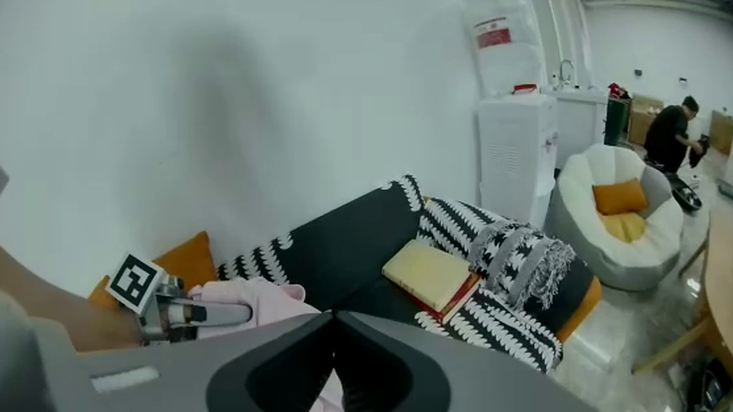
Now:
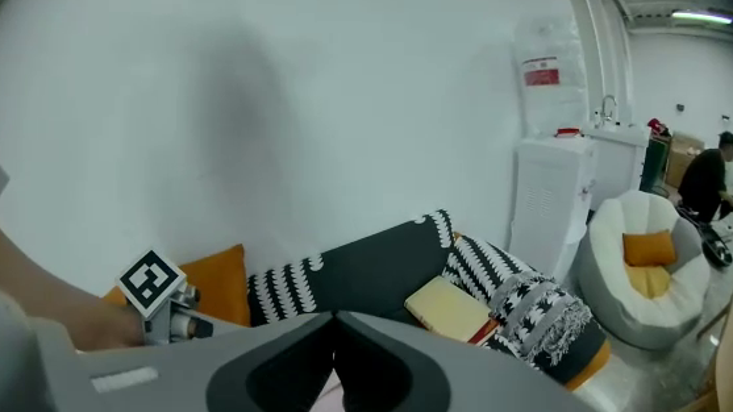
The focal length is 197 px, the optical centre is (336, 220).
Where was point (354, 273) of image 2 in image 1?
[326, 246]
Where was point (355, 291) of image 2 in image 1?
[330, 265]
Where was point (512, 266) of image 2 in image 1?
[485, 218]
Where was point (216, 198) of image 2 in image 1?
[173, 185]
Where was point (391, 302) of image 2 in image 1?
[368, 271]
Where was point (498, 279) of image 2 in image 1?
[472, 232]
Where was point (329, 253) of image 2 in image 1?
[298, 230]
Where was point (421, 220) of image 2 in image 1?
[388, 186]
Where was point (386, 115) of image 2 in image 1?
[339, 82]
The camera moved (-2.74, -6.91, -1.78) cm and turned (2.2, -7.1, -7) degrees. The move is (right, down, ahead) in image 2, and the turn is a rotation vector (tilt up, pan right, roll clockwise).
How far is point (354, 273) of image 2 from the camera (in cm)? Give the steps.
In image 1: (326, 246)
Lens distortion: small
Corrected for the turn = (326, 246) rotated by (-2.2, 7.1, 7) degrees = (347, 254)
Shift in y = 254 - 273 = -19 px
Pixels from centre = 254 - 220 = 34 px
Depth = (focal length * move down - pixels from centre * move ahead) / shift = (197 * (-6.91) - 34 * (-1.78)) / (-19) = (-1361.27 - (-60.52)) / (-19) = -1300.75 / (-19) = 68.5 cm
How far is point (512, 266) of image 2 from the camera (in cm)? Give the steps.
In image 1: (485, 218)
Lens distortion: too large to triangulate
Estimated depth: about 47.9 cm
